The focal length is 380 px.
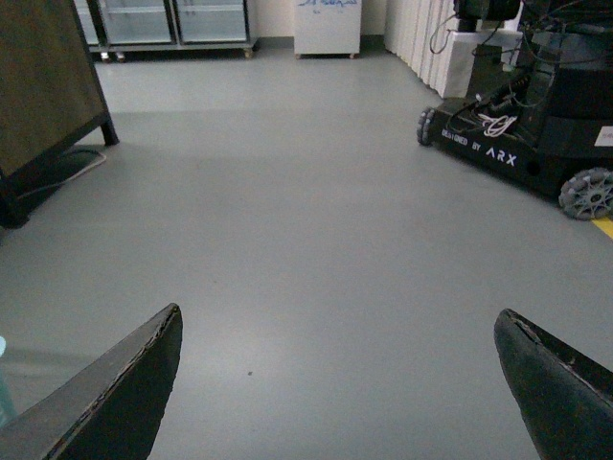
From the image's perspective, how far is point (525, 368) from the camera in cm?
8.7

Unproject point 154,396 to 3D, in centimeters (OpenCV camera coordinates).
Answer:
(-3.4, 3.6, 8.5)

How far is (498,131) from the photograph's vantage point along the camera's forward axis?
4.131 ft

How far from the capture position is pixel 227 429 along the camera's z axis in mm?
618

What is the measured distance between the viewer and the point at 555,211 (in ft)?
3.88

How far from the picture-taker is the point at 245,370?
71.0 centimetres

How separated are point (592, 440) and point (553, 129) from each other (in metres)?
1.20

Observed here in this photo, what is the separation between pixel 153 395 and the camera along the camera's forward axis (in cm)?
8.4

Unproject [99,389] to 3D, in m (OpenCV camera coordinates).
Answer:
(-0.038, 0.028, 0.069)

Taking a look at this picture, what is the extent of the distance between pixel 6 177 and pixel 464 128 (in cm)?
149.0

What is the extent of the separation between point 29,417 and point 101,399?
10 mm

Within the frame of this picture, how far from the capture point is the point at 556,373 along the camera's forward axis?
7.8 cm

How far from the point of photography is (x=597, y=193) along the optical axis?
106.2 cm

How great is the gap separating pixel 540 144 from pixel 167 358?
124.3 cm
